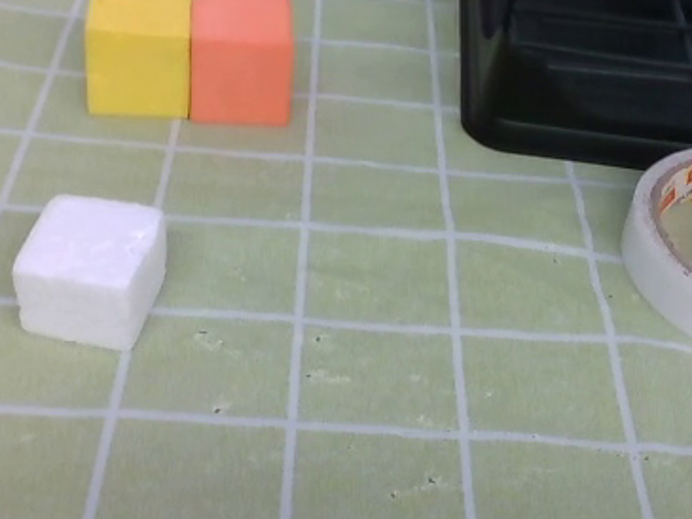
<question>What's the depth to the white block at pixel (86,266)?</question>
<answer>approx. 32.2 cm</answer>
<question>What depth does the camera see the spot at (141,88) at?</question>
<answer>approx. 40.9 cm</answer>
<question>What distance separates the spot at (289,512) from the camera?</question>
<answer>approx. 29.6 cm</answer>
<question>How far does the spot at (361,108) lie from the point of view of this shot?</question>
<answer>approx. 43.7 cm</answer>
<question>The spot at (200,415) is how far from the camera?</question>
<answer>approx. 31.8 cm</answer>
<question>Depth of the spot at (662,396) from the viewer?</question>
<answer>approx. 33.7 cm</answer>
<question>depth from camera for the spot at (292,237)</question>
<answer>approx. 37.7 cm</answer>
